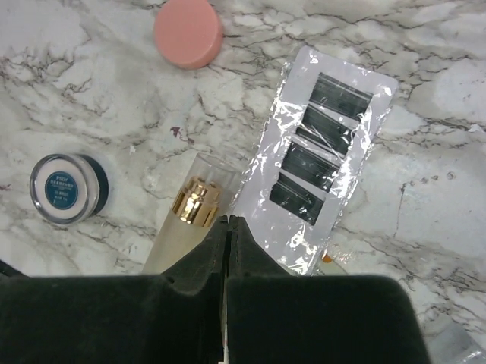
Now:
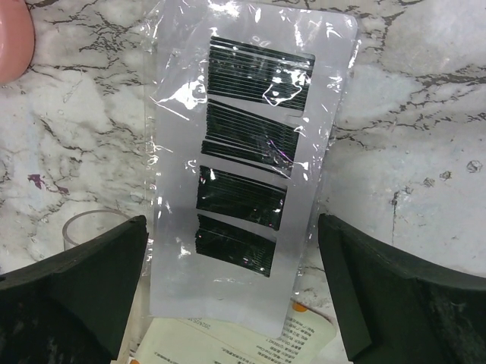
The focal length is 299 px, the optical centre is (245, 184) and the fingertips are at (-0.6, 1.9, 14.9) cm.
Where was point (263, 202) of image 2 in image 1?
[323, 172]
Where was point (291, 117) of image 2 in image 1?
[352, 124]
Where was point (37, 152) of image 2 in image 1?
[185, 113]
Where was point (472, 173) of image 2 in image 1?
[450, 179]
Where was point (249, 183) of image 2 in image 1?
[317, 158]
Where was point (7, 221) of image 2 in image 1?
[138, 155]
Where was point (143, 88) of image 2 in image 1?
[270, 90]
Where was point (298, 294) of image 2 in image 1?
[329, 247]
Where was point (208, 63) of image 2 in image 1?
[314, 86]
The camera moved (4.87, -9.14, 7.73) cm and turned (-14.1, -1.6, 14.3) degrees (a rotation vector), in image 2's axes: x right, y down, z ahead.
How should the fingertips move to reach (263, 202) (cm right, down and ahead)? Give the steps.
Same point in image 1: (323, 172)
Lens distortion: small
Corrected for the turn = (323, 172) rotated by (14.1, 1.6, -14.3) degrees = (321, 75)
Disparity in y = 75 - 202 = -127 px
Pixels from centre = 75 - 184 = -109 px
Depth = (focal length * move down - pixels from centre * move ahead) / disparity = (299 * (-9.14) - (-109) * 7.73) / (-127) = (-2732.86 - (-842.57)) / (-127) = -1890.29 / (-127) = 14.9 cm
Right of the camera = (x - centre x) * depth / focal length = (263 - 245) * 14.9 / 299 = 0.9 cm
Down from the camera = (y - centre y) * depth / focal length = (202 - 184) * 14.9 / 299 = 0.9 cm
Offset = (right, down, depth) - fingertips = (0.9, 0.9, 14.9) - (-0.6, 1.9, 14.9) = (1.5, -1.0, 0.0) cm
Would closing now pinch that exact spot? maybe
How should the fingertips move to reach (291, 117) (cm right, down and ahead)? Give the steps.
Same point in image 1: (352, 124)
Lens distortion: small
Corrected for the turn = (352, 124) rotated by (14.1, 1.6, -14.3) degrees = (343, 12)
Disparity in y = 12 - 117 = -105 px
Pixels from centre = 12 - 184 = -172 px
Depth = (focal length * move down - pixels from centre * move ahead) / disparity = (299 * (-9.14) - (-172) * 7.73) / (-105) = (-2732.86 - (-1329.56)) / (-105) = -1403.3 / (-105) = 13.4 cm
Right of the camera = (x - centre x) * depth / focal length = (291 - 245) * 13.4 / 299 = 2.1 cm
Down from the camera = (y - centre y) * depth / focal length = (117 - 184) * 13.4 / 299 = -3.0 cm
Offset = (right, down, depth) - fingertips = (2.1, -3.0, 13.4) - (-0.6, 1.9, 14.9) = (2.7, -4.9, -1.5) cm
Would closing now pinch that exact spot? no
